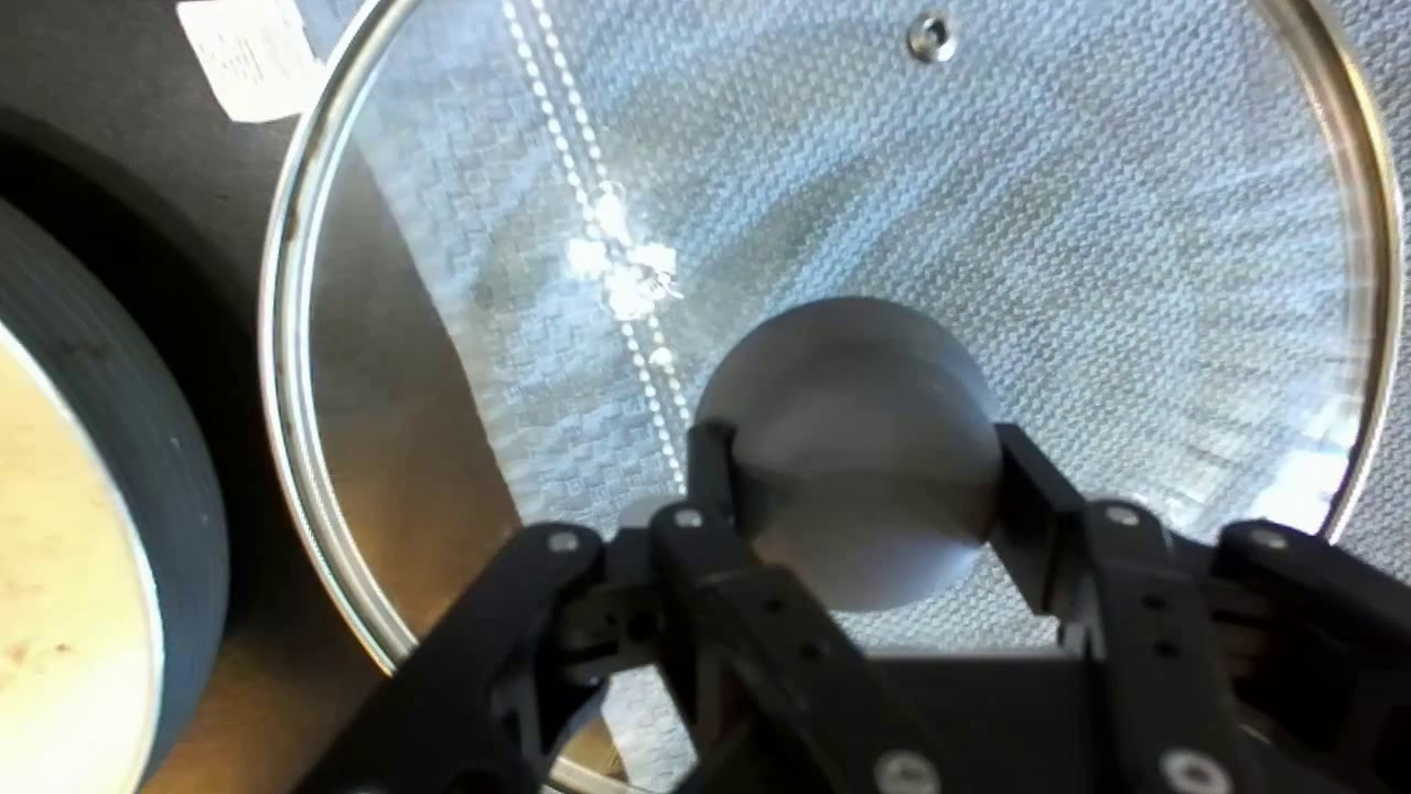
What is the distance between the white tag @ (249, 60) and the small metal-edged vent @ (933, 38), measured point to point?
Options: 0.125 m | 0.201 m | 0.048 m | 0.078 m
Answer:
0.201 m
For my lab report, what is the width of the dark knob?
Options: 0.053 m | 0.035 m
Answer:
0.053 m
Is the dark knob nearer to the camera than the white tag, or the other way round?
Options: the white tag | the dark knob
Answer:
the dark knob
